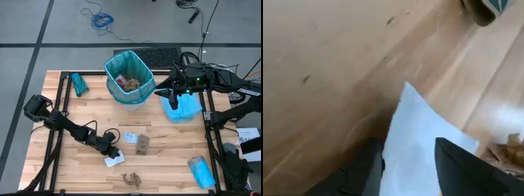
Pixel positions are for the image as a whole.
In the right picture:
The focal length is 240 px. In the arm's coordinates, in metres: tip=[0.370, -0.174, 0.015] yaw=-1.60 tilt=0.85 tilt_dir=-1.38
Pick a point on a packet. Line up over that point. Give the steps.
Packet: pixel (420, 131)
Where the gripper would land: (396, 145)
Offset right in the image ≈ 0.016 m
Offset up in the image ≈ 0.003 m
Image right, in the arm's axes = (cos(yaw), sin(yaw)) = (cos(-1.60), sin(-1.60)) = (-0.029, -1.000)
Image up, in the arm's axes = (-sin(yaw), cos(yaw)) = (1.000, -0.029)
Move = offset right * image right + offset up * image up = 0.016 * (-0.029, -1.000) + 0.003 * (1.000, -0.029) = (0.003, -0.016) m
Target = tip + move = (0.370, -0.174) + (0.003, -0.016) = (0.373, -0.190) m
Length of the move = sqrt(0.003^2 + (-0.016)^2) = 0.016 m
Lined up already (within 0.02 m)? 0.016 < 0.02, so yes
